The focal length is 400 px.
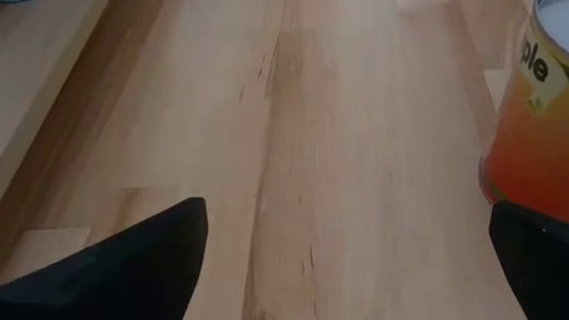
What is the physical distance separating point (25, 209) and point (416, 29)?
274 mm

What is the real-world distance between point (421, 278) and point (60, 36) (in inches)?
10.47

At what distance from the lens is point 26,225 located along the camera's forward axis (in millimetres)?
238

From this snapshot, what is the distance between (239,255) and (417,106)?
134 mm

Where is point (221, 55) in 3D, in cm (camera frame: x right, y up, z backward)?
(-4.6, 7.7, -30.2)

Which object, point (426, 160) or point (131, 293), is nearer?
point (131, 293)

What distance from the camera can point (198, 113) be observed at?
268mm

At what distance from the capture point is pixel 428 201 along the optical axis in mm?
199

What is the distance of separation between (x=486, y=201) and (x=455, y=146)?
0.04 metres

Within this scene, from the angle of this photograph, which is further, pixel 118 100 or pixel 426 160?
pixel 118 100

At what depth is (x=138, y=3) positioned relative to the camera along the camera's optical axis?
14.48 inches

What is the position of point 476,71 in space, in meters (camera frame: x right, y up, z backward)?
(0.122, 0.056, -0.245)

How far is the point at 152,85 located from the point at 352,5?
0.533 ft

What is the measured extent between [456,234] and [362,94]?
0.349ft

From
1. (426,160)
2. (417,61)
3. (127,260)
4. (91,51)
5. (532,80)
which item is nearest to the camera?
(127,260)

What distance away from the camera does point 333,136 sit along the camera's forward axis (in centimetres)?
23.6

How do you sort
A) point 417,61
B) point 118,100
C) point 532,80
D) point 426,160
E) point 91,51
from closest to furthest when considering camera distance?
point 532,80
point 426,160
point 417,61
point 118,100
point 91,51

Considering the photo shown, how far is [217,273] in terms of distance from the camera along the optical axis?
19.9 cm

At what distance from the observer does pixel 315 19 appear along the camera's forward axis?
30.7 centimetres

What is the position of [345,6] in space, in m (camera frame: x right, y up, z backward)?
(0.048, 0.120, -0.311)

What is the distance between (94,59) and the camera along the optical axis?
0.33 metres

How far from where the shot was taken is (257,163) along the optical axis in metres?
0.23

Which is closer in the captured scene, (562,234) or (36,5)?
(562,234)
